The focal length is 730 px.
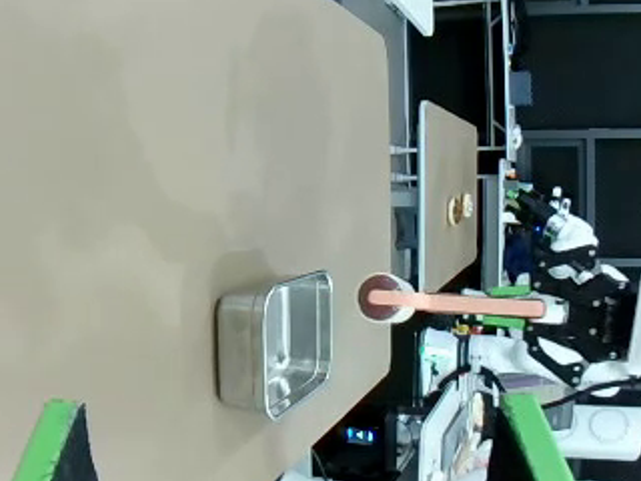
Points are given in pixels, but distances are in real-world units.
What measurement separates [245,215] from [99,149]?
23.9 cm

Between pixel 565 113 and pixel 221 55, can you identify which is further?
pixel 565 113

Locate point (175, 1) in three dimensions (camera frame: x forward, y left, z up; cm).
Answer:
(57.5, 12.0, 19.9)

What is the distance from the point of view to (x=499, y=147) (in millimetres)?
4590

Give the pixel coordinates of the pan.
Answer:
(275,349)

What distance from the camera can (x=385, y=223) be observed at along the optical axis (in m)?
1.22

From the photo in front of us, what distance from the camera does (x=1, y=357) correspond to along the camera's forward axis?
0.40m

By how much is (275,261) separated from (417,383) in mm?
1450

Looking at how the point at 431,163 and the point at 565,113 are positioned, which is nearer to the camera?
the point at 431,163

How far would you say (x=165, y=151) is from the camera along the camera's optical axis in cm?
57.2

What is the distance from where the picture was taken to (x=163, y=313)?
57.4cm

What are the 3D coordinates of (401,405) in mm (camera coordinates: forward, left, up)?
(2140, -245, -496)

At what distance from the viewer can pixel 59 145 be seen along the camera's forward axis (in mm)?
447

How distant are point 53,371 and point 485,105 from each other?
14.790 feet

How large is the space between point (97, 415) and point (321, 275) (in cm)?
33.9

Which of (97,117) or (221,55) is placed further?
(221,55)

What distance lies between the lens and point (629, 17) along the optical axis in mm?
4278

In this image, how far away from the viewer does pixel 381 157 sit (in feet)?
3.88
